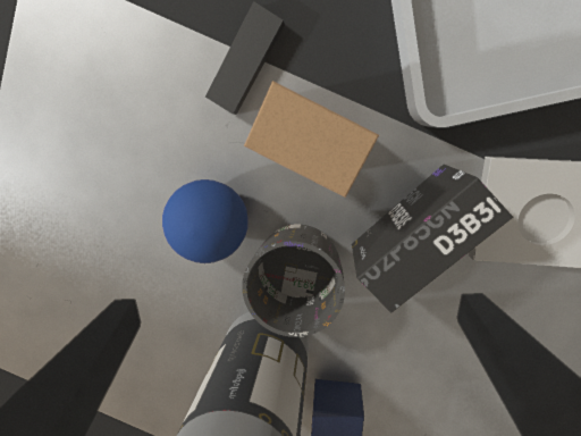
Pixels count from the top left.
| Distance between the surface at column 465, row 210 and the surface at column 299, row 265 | 12.7 centimeters |
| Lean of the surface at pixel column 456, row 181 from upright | 0° |
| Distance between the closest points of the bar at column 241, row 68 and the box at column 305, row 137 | 2.6 centimeters |
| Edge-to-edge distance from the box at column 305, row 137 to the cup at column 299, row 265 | 4.2 centimeters |
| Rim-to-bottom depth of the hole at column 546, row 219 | 0.6 centimeters |
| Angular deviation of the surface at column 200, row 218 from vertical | 69° |
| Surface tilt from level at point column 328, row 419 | 1° |
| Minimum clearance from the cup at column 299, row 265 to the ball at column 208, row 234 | 1.1 centimeters |
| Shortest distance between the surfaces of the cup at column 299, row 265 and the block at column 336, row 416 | 6.8 centimeters |
